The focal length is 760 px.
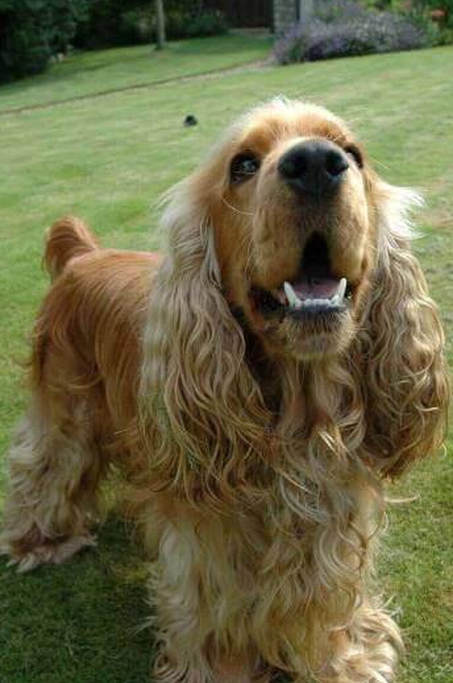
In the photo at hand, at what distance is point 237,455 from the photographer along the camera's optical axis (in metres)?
2.11

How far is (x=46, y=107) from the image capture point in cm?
1579

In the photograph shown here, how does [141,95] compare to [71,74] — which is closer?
[141,95]

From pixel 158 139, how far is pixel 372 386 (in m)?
8.81

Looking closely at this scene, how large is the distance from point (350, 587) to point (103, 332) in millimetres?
1267

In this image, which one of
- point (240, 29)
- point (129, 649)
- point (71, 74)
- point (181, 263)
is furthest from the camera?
point (240, 29)

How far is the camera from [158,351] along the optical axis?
217cm

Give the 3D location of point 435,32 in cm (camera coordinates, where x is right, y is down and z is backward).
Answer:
(539, -798, -1946)

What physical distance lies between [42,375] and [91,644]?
1044 mm

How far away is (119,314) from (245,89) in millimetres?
12793

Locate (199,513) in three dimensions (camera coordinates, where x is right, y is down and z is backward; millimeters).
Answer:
(-80, 511, -2266)

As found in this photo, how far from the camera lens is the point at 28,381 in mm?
3222

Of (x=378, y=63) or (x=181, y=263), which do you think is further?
(x=378, y=63)

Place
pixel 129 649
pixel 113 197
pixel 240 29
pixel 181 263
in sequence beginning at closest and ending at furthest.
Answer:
pixel 181 263, pixel 129 649, pixel 113 197, pixel 240 29

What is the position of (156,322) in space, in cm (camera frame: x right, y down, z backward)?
(-20, -6, -221)

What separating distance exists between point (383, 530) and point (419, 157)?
248 inches

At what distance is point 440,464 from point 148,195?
16.2 ft

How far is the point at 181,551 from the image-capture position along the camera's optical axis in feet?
7.91

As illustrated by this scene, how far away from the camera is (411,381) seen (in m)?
2.22

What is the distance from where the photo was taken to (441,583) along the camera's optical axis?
2.86 meters

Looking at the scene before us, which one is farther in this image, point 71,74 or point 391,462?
point 71,74

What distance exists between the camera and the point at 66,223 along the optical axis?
3343 mm

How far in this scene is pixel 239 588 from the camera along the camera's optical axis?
2336 mm
